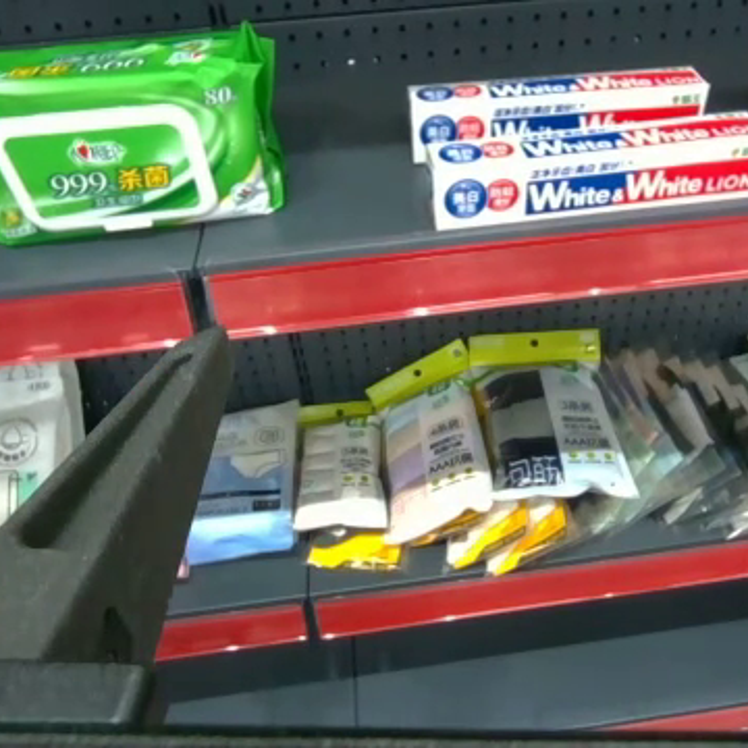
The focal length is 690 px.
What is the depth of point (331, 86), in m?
0.61
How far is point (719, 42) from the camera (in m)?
0.64
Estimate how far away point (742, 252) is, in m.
0.43
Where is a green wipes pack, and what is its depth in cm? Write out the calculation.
Location: (102, 136)
Opposite edges: (73, 47), (88, 234)
Span in the image = √((88 − 73)² + (234 − 47)²) = 188 px
Actual span ≈ 10.9 cm
Depth = focal length × actual span / span in the image = 690 × 10.9 / 188 = 40.0 cm
